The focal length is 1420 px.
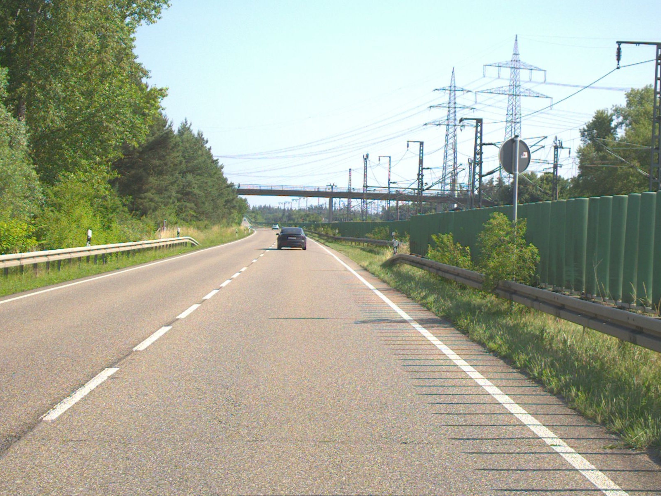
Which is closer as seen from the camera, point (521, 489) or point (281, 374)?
point (521, 489)

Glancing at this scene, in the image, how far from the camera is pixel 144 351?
16.9 metres

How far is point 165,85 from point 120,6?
451 inches

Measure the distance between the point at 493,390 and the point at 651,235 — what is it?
123 inches

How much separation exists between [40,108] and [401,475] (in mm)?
59522

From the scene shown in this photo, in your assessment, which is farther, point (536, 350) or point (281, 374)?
point (536, 350)

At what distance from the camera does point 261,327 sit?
20933 millimetres

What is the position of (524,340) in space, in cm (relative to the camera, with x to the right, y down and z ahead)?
(238, 113, 1737)

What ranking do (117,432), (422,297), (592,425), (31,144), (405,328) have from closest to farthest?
(117,432), (592,425), (405,328), (422,297), (31,144)

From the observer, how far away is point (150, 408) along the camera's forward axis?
11.6 metres

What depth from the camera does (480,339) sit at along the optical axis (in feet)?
63.2

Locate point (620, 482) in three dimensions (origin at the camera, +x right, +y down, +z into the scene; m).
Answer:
(1.75, 1.41, 8.58)

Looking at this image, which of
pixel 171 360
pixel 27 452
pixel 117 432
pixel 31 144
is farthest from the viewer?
pixel 31 144

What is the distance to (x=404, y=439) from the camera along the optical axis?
10.2 metres

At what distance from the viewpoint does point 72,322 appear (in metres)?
21.5

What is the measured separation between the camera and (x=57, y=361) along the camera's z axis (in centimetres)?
1556

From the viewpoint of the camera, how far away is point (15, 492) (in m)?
7.96

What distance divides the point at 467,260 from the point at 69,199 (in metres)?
30.0

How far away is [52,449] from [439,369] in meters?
6.34

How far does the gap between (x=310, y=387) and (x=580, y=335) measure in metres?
5.41

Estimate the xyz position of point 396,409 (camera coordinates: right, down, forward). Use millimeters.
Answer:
(554, 1351, 11906)

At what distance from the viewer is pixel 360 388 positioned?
13.4 metres

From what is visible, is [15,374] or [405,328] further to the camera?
[405,328]
